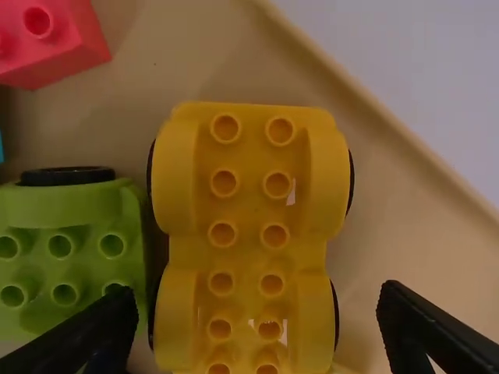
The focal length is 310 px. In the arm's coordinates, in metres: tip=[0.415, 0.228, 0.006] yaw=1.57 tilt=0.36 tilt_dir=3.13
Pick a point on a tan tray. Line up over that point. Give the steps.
Tan tray: at (390, 211)
Going straight down, the gripper lands at: (257, 296)
Error right in the picture ≈ 0.053 m
Error up in the picture ≈ 0.023 m
Picture right, in the arm's axes = (cos(yaw), sin(yaw)) = (cos(1.57), sin(1.57)) = (0.001, 1.000)
Picture up, in the arm's axes = (-sin(yaw), cos(yaw)) = (-1.000, 0.001)
Move = error right * picture right + error up * picture up = 0.053 * (0.001, 1.000) + 0.023 * (-1.000, 0.001) = (-0.023, 0.053) m
Goal = tip + move = (0.415, 0.228) + (-0.023, 0.053) = (0.392, 0.281) m
Length of the move = sqrt((-0.023)^2 + 0.053^2) = 0.058 m
Already lined up (within 0.02 m)? 0.058 >= 0.02, so no
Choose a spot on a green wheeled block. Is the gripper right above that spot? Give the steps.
Green wheeled block: at (86, 269)
Going straight down, the gripper lands at: (257, 296)
Error right in the picture ≈ -0.054 m
Error up in the picture ≈ 0.009 m
Picture right, in the arm's axes = (cos(yaw), sin(yaw)) = (cos(1.57), sin(1.57)) = (0.001, 1.000)
Picture up, in the arm's axes = (-sin(yaw), cos(yaw)) = (-1.000, 0.001)
Move = error right * picture right + error up * picture up = -0.054 * (0.001, 1.000) + 0.009 * (-1.000, 0.001) = (-0.009, -0.054) m
Goal = tip + move = (0.415, 0.228) + (-0.009, -0.054) = (0.406, 0.174) m
Length of the move = sqrt((-0.009)^2 + (-0.054)^2) = 0.055 m
Lined up (within 0.02 m)? 0.055 >= 0.02, so no
